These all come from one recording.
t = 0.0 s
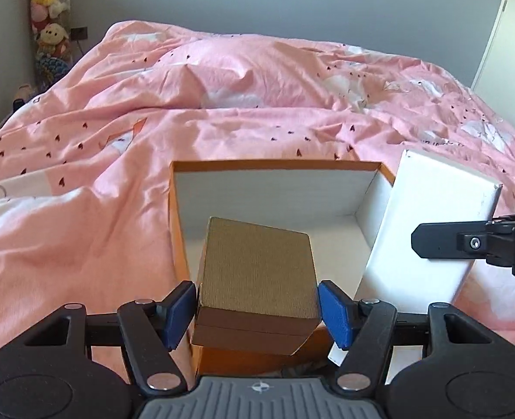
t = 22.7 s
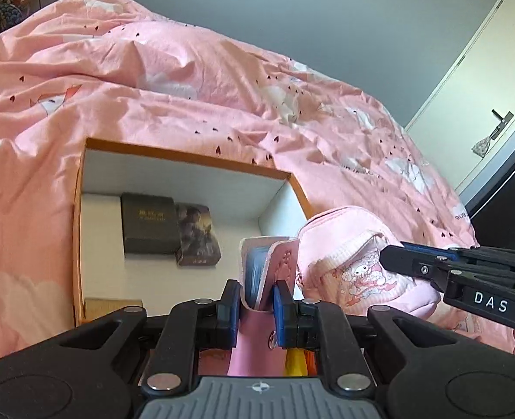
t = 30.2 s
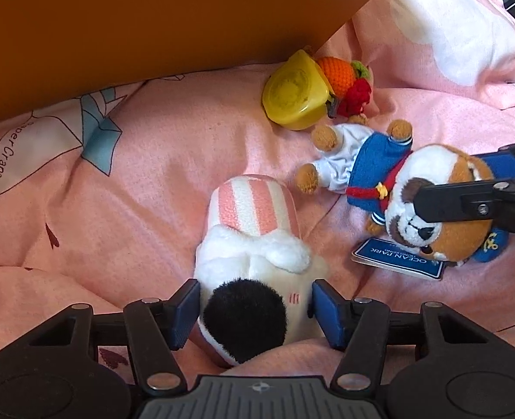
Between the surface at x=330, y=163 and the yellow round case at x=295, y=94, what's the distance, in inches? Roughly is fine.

2

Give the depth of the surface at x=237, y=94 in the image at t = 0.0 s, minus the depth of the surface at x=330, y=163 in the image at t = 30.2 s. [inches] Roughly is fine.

17

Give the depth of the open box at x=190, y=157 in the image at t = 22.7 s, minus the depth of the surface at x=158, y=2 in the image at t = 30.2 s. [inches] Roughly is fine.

10

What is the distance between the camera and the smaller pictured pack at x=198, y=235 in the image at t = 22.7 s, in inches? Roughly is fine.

17

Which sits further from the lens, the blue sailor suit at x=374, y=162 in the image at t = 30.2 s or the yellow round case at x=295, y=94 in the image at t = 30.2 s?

yellow round case

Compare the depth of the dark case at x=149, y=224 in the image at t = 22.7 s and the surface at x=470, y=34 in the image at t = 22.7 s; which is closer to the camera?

dark case at x=149, y=224 in the image at t = 22.7 s

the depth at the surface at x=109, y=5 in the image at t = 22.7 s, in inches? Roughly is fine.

32

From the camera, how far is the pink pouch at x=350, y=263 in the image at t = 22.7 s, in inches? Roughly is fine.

9

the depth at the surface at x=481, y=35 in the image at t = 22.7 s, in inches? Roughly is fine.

75

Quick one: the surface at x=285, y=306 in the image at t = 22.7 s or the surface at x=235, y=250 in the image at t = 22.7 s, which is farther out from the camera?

surface at x=235, y=250 in the image at t = 22.7 s

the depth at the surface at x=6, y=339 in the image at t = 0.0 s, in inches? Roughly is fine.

7

